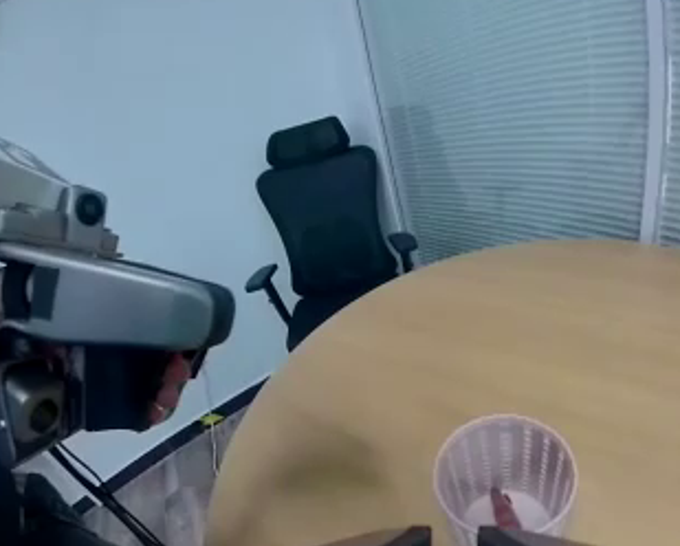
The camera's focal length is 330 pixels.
- Figure out whether the surface at (540, 214) or the surface at (491, 421) is nearer the camera. Answer in a sentence.
- In the depth comparison of the surface at (491, 421) and the surface at (540, 214), the closer one is the surface at (491, 421).
- Estimate depth: the surface at (397, 307). Answer in a sentence.
- The camera sees the surface at (397, 307) at a depth of 58.3 centimeters.
- Estimate how far from the lens the surface at (557, 368) is. Answer in a sentence.
- From the viewpoint of this photo, the surface at (557, 368) is 31.6 centimeters away.
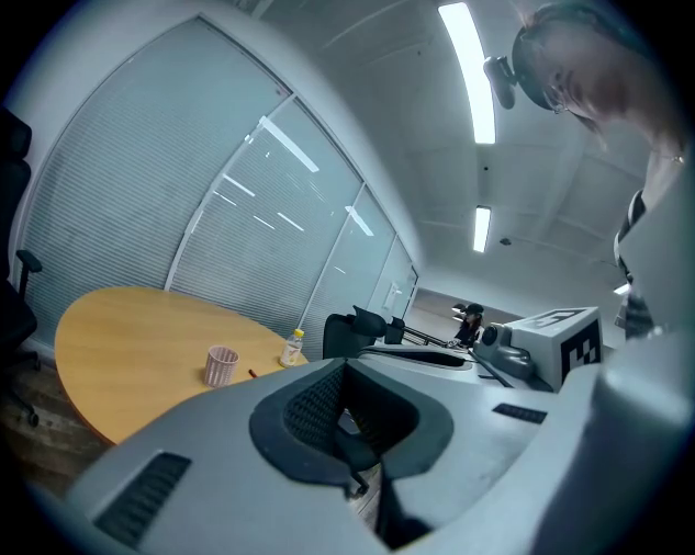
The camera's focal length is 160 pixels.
- Figure out whether the surface at (418, 282) or the surface at (456, 205) is nearer the camera. Answer in a sentence.
- In the depth comparison of the surface at (456, 205) and the surface at (418, 282), the closer one is the surface at (456, 205).
- Estimate depth: the surface at (358, 255). Answer in a sentence.
- The camera sees the surface at (358, 255) at a depth of 192.5 centimeters.
- Estimate how far from the lens the surface at (452, 238) is. Answer in a sentence.
- From the viewpoint of this photo, the surface at (452, 238) is 347.8 centimeters away.
